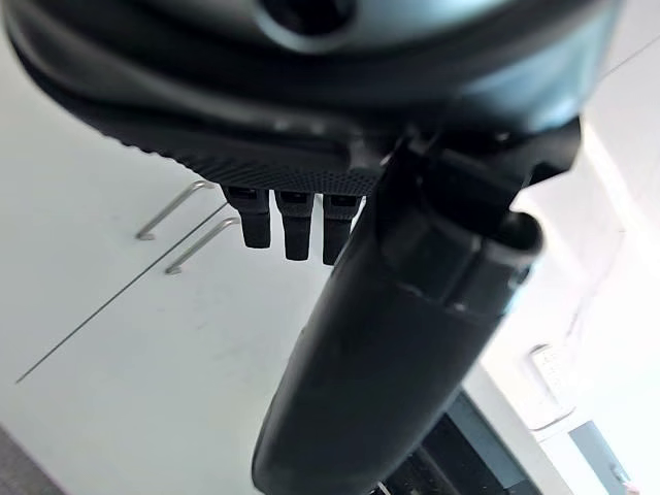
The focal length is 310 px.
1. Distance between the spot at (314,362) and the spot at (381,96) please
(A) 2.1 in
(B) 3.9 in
A
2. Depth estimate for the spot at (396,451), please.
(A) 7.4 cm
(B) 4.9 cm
A
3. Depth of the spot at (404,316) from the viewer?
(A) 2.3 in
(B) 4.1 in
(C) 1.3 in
A
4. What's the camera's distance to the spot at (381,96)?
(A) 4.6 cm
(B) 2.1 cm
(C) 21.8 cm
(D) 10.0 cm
A
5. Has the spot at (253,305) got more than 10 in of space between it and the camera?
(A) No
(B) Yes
B
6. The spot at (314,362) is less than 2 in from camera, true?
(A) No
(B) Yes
A
